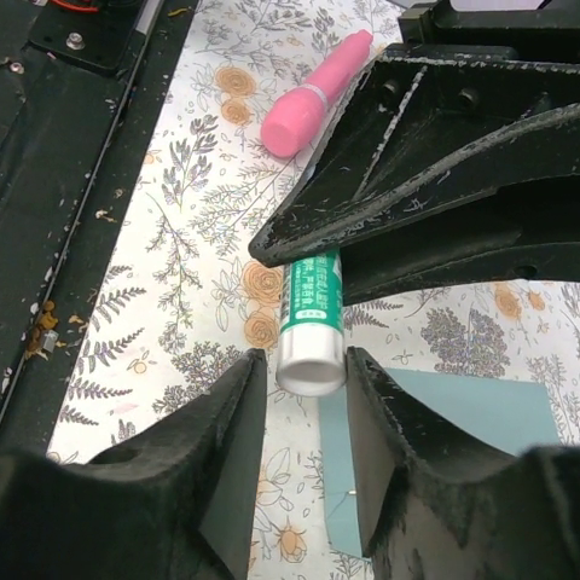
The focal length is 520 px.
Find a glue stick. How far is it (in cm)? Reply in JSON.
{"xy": [311, 351], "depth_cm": 14.0}
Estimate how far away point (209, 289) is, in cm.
38.2
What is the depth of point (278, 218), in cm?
16.9
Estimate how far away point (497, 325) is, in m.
0.477
